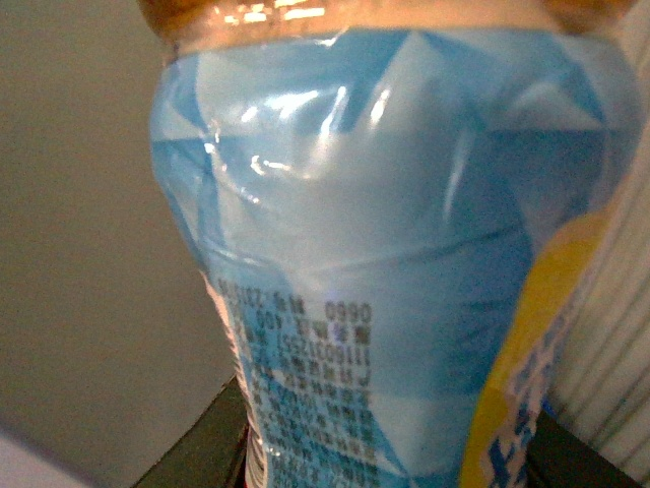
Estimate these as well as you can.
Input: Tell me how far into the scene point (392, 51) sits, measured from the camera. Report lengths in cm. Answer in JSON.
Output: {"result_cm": 10.8}
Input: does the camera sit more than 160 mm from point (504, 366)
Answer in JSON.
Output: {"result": false}
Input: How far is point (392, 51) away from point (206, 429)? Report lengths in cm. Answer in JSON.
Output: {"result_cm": 10.0}
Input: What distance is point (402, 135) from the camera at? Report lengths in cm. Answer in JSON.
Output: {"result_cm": 9.6}
